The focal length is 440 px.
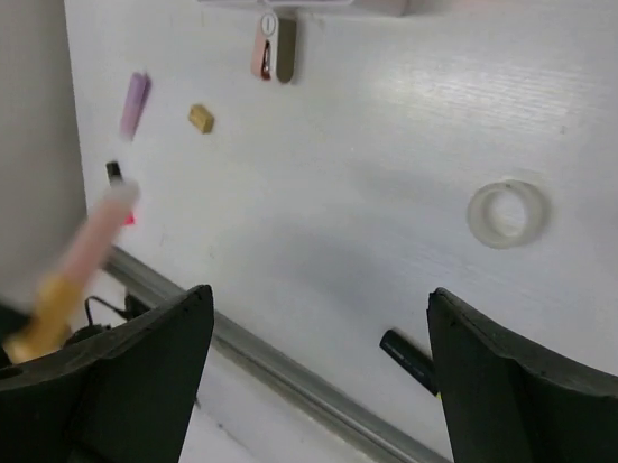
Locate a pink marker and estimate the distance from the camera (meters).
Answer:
(135, 103), 0.641 meters

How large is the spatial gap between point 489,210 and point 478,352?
0.270 metres

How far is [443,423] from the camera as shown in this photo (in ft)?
1.369

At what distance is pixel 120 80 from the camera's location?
0.674m

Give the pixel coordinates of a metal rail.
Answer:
[304,382]

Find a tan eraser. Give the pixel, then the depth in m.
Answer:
[201,118], 0.546 m

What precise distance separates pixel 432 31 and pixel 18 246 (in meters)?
0.830

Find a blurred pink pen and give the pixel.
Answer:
(80, 253)

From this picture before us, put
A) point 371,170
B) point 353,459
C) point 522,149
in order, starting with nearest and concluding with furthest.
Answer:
1. point 522,149
2. point 371,170
3. point 353,459

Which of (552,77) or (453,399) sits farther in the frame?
(552,77)

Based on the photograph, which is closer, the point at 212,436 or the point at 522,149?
the point at 522,149

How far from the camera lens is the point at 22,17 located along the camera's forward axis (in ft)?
2.448

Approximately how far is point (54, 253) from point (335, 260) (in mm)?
684

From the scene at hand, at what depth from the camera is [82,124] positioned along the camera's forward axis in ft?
2.611

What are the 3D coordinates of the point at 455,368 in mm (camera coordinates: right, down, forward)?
(38, 35, 111)

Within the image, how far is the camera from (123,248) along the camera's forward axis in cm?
80.2

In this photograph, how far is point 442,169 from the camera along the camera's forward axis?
361 mm

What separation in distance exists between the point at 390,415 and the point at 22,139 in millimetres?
764

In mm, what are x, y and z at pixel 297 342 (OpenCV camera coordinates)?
(-13, 135, 536)

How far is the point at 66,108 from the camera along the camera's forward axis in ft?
2.723

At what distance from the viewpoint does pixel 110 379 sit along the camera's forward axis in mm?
85
